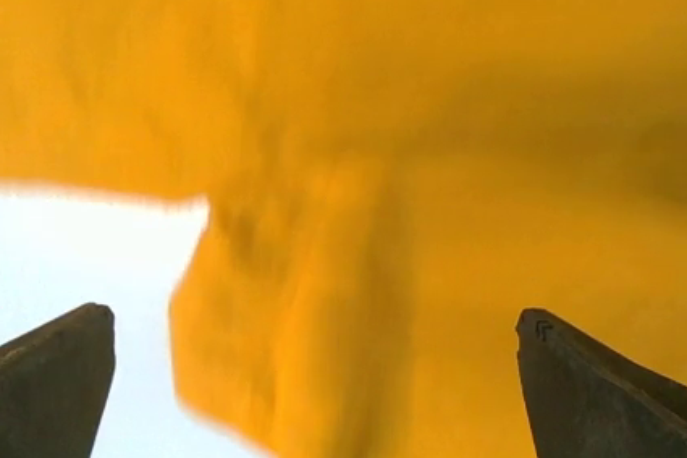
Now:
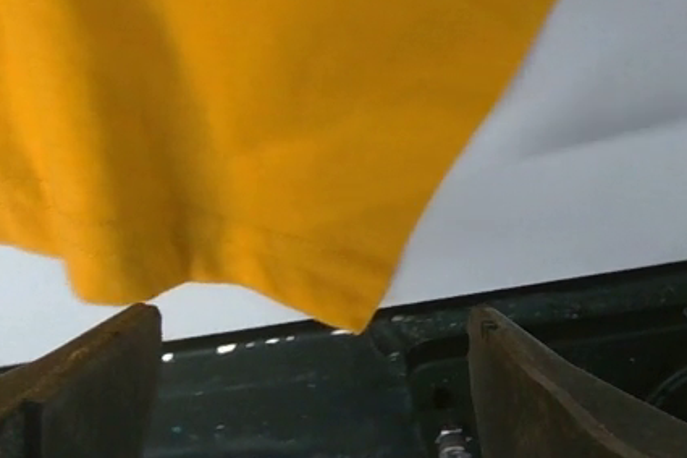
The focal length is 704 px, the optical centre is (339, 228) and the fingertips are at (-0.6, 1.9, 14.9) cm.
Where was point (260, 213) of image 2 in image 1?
[422, 455]
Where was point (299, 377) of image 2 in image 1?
out of view
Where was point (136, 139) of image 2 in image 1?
[358, 390]
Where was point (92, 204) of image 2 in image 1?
[316, 434]
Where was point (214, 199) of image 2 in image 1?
[392, 440]
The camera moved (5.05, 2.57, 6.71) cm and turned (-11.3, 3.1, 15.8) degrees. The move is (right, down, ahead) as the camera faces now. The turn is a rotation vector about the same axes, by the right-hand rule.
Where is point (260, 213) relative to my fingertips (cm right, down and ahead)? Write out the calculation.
In image 1: (422, 455)
Lens distortion: small
With the camera's turn undone = (422, 455) rotated by (11.3, -3.1, -15.8) degrees = (419, 286)
Disparity in x = 419 - 260 = 159 px
Pixels from centre = 419 - 339 = 80 px
Depth = (focal length × move right - pixels from centre × move ahead) / disparity = (704 × 5.05 - 80 × 6.71) / 159 = (3555.2 - 536.8) / 159 = 3018.4 / 159 = 19.0 cm
Right of the camera = (x - centre x) × depth / focal length = (260 - 339) × 19.0 / 704 = -2.1 cm
Down from the camera = (y - centre y) × depth / focal length = (213 - 228) × 19.0 / 704 = -0.4 cm
From the fingertips = (right, down, depth) - fingertips = (-2.1, -0.4, 19.0) - (-0.6, 1.9, 14.9) = (-1.5, -2.3, 4.1) cm
Is that point where the fingertips would close? no
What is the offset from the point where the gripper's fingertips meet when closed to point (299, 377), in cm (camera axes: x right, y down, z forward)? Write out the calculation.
In image 1: out of view, so can't triangulate
Depth by eye ≈ 23.0 cm
Right of the camera = (x - centre x) × depth / focal length = (299 - 339) × 23.0 / 704 = -1.3 cm
Down from the camera = (y - centre y) × depth / focal length = (377 - 228) × 23.0 / 704 = 4.9 cm
From the fingertips = (right, down, depth) - fingertips = (-1.3, 4.9, 23.0) - (-0.6, 1.9, 14.9) = (-0.7, 3.0, 8.1) cm
Is that point where the fingertips would close? no
